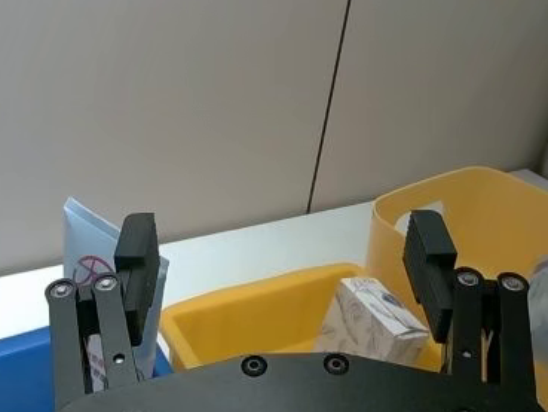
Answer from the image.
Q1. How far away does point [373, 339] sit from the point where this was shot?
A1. 38.3 cm.

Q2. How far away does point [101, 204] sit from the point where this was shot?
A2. 55.5 cm.

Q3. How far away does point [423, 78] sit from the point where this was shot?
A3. 69.1 cm.

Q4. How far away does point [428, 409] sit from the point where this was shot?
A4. 11.7 cm.

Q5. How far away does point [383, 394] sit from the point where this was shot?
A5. 12.0 cm.

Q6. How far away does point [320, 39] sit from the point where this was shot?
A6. 57.7 cm.

